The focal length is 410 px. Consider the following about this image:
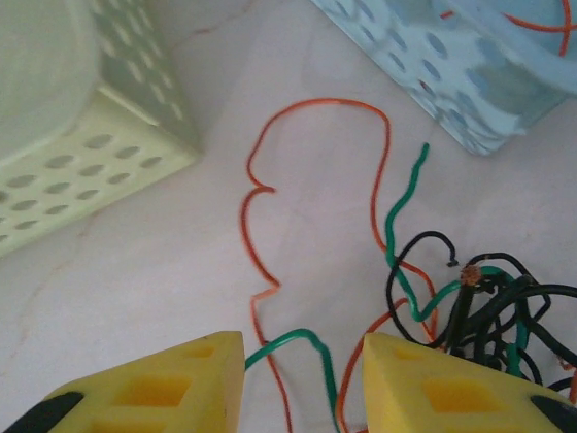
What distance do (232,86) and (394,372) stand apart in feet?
0.468

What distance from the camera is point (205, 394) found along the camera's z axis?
0.065m

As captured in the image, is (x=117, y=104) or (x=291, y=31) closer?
(x=117, y=104)

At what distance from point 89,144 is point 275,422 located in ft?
0.392

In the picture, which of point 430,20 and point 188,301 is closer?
point 430,20

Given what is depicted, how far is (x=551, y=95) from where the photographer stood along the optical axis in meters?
0.083

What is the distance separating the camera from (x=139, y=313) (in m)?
0.174

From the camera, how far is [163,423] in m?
0.059

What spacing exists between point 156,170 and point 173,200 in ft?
0.058

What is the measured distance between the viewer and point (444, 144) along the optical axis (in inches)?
6.11

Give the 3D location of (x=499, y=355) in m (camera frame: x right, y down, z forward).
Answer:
(0.068, 0.045, 0.130)

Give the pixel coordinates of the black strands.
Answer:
[491, 314]

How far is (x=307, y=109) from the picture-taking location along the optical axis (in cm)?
16.9

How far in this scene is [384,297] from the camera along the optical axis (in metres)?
0.153

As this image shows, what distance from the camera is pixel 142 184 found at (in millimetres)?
170

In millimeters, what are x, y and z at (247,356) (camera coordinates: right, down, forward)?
(-16, 55, 162)

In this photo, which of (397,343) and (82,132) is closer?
(397,343)

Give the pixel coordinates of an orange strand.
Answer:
(331,101)

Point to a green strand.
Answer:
(290, 334)

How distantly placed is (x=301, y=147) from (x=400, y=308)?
0.245ft
